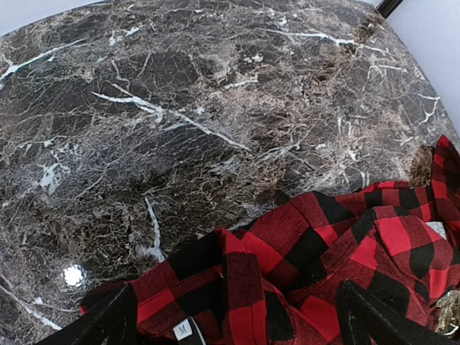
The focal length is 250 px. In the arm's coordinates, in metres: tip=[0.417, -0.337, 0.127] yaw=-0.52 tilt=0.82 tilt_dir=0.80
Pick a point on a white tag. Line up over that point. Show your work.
White tag: at (182, 330)
Going straight down, the gripper lands at: (211, 289)
Gap right in the picture ≈ -0.017 m
Gap up in the picture ≈ -0.025 m
Picture right, in the arm's axes = (cos(yaw), sin(yaw)) = (cos(-0.52), sin(-0.52)) = (0.868, -0.497)
Picture up, in the arm's axes = (-sin(yaw), cos(yaw)) = (0.497, 0.868)
Move = gap right × picture right + gap up × picture up = -0.017 × (0.868, -0.497) + (-0.025) × (0.497, 0.868) = (-0.027, -0.013) m
New position = tip + move = (0.417, -0.337) + (-0.027, -0.013) = (0.390, -0.350) m
Distance to move = √((-0.027)² + (-0.013)²) = 0.030 m
Lined up before the move (within 0.02 m)? 0.030 ≥ 0.02, so no
